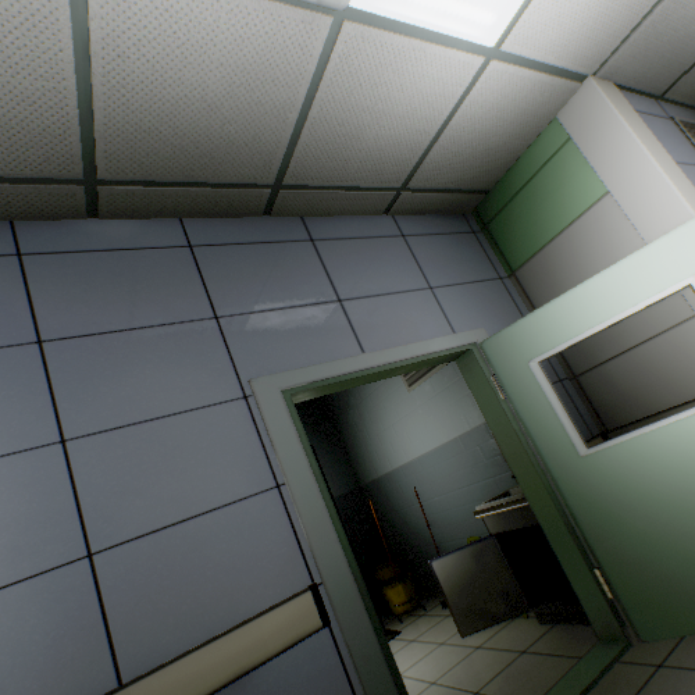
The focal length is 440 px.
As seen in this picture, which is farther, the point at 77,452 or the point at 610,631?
the point at 610,631

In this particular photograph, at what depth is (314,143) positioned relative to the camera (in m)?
2.60

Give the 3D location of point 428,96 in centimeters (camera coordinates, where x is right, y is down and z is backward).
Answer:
(47, -143, -263)

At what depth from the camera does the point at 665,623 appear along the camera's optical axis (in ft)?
7.97

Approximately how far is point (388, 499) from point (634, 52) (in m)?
5.07

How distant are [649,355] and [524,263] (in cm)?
117

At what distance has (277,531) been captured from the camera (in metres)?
2.05

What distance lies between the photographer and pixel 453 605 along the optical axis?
11.7ft

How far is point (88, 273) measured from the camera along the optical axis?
229 cm

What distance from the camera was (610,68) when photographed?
10.0 ft

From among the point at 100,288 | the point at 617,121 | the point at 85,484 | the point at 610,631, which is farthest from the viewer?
the point at 617,121

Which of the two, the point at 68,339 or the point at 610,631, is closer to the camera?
the point at 68,339

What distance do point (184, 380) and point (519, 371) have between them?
2105 mm

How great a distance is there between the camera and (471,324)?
3.35 metres

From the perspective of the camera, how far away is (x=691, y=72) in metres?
3.49

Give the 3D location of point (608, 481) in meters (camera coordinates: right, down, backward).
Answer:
(1.58, 0.82, -2.63)

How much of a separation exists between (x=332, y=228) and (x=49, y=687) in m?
2.81

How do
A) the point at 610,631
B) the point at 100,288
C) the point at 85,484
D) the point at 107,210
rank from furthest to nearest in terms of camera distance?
the point at 610,631
the point at 107,210
the point at 100,288
the point at 85,484

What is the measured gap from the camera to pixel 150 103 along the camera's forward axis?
79.7 inches

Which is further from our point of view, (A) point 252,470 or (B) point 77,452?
(A) point 252,470

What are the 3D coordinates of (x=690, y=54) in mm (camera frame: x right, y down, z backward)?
(2451, -2079, -3278)

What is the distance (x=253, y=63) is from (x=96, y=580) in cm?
226

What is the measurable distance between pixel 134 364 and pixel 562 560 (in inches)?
113
